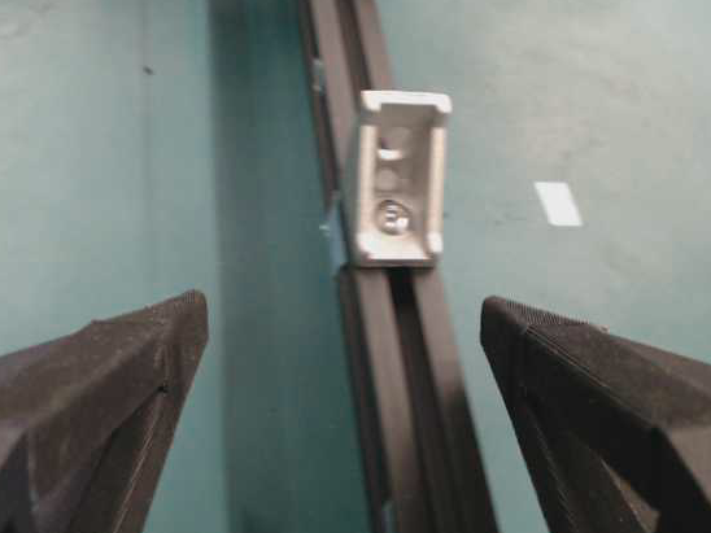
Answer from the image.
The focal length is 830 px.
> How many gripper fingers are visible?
Two gripper fingers.
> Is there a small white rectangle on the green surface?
Yes, there's one to the right of the rail.
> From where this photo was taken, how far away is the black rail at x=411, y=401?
Somewhere near 6.5 inches.
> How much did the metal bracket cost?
I can't tell the bracket's price from the photo.
